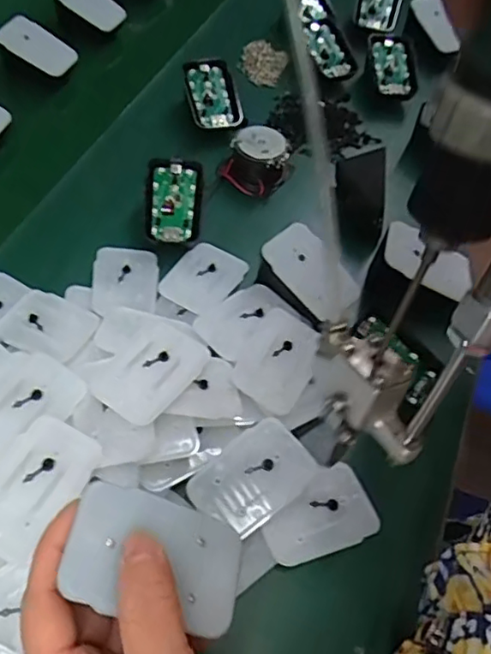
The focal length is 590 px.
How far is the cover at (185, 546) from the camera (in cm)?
23.1
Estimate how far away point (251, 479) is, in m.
0.338
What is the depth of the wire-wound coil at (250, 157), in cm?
50.4
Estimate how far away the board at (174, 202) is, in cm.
45.8
